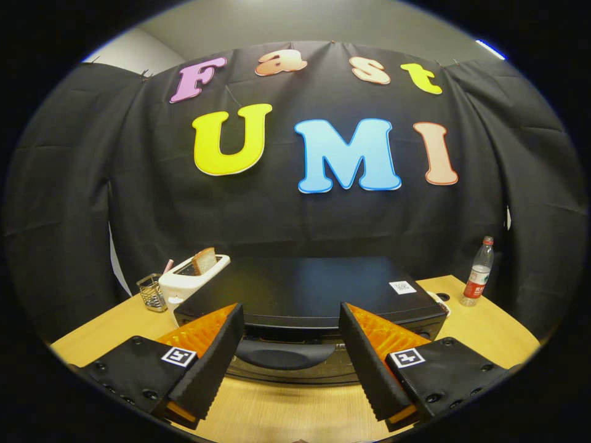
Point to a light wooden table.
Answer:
[292,413]

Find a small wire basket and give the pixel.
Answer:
(152, 293)

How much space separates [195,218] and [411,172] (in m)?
0.83

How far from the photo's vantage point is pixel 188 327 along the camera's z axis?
0.09m

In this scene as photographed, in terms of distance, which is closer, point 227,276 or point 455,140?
point 227,276

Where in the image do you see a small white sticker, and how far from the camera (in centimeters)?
(402, 287), 23.2 centimeters

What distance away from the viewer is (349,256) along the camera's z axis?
672mm

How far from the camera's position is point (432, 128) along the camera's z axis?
0.61m

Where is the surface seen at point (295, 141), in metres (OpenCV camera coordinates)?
(-0.002, -0.324, 0.665)

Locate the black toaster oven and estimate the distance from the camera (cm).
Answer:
[311,289], 25.4 cm

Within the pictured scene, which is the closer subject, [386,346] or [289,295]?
[386,346]

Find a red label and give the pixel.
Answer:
[478, 273]

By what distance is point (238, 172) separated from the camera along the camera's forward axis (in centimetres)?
68.0

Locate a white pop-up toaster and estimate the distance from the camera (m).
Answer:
(186, 283), 0.320 m

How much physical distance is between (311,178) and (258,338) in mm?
587

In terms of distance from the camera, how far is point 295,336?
169 mm

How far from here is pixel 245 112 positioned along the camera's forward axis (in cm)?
67.1

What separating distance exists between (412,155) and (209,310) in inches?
31.74

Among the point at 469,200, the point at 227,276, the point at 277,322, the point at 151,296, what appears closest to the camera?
the point at 277,322

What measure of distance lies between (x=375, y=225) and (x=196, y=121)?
0.85m

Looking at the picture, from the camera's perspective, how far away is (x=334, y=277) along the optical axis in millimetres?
289

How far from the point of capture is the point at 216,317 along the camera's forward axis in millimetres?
111

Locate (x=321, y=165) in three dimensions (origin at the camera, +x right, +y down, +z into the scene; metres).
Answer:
(0.089, -0.221, 0.662)
